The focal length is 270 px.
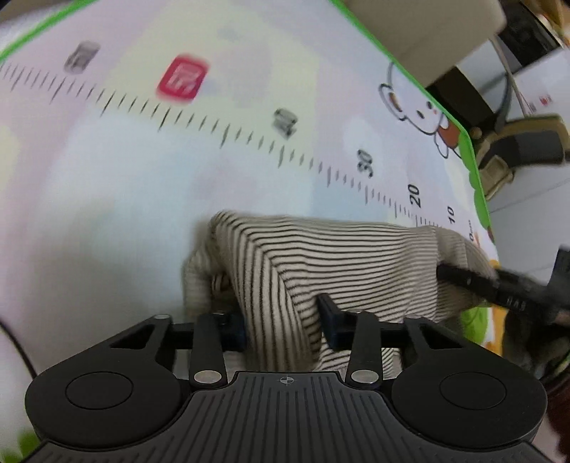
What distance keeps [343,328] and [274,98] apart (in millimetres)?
211

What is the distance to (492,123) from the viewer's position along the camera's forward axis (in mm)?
619

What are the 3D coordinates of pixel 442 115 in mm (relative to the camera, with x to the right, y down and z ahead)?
(318, -233, 427)

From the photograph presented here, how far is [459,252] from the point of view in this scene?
0.648 feet

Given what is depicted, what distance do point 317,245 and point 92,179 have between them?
14.6cm

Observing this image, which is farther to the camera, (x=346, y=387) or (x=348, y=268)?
(x=348, y=268)

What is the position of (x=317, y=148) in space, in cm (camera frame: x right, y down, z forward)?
(3.1, -7.8, 23.9)

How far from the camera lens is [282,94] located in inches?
9.24

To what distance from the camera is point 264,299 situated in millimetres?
123

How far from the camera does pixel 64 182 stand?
0.396 feet

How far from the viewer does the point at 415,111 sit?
387mm

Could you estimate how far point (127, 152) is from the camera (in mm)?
149

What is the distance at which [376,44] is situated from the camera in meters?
0.330

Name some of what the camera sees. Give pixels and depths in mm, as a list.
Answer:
- striped garment [342,256]: 152 mm

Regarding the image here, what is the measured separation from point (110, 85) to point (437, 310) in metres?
0.324

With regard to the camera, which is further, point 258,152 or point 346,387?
point 258,152

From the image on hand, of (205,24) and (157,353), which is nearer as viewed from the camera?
(157,353)

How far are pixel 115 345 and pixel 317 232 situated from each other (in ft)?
0.383
